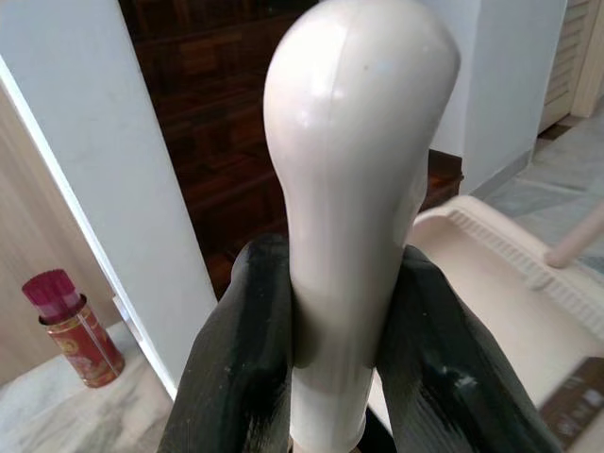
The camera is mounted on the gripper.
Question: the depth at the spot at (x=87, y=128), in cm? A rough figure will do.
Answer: 53

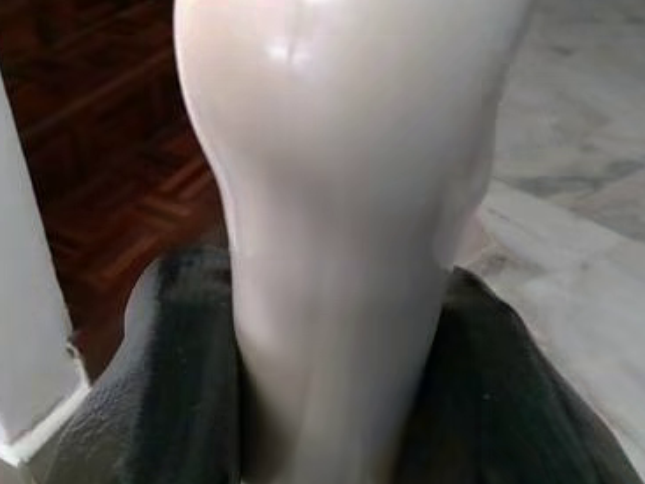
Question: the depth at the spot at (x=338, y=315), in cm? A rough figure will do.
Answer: 6

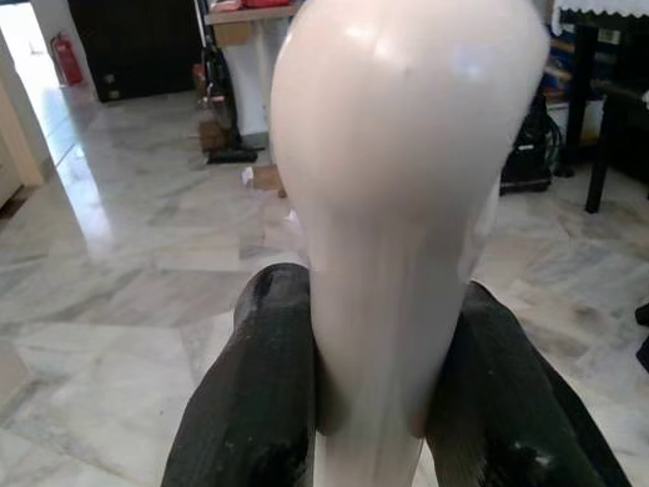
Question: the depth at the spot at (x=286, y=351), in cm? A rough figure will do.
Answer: 7

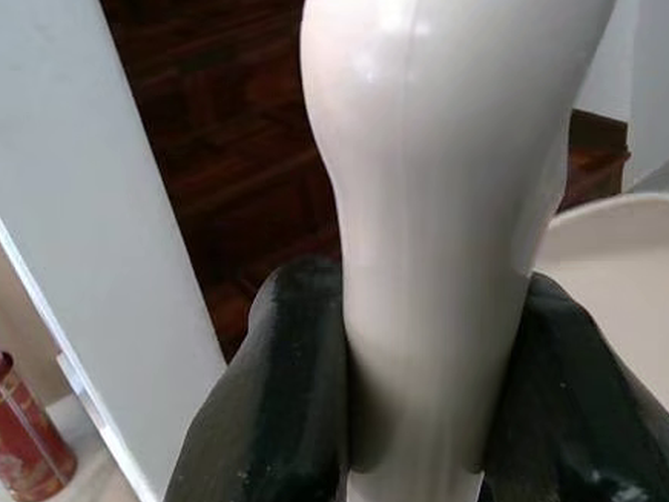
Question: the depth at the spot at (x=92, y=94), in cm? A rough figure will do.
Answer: 58

